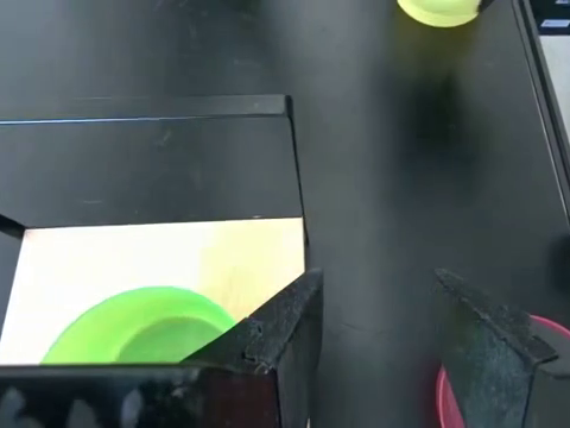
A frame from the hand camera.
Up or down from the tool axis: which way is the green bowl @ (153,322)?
Down
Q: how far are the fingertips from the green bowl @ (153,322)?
About 19.0 centimetres
